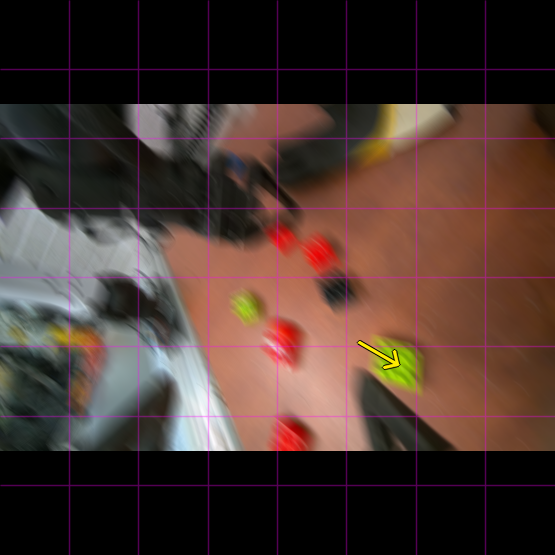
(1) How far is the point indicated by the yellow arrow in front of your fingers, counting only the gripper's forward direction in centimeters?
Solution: 6.0 cm
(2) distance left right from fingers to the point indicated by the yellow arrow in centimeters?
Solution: 11.4 cm to the right
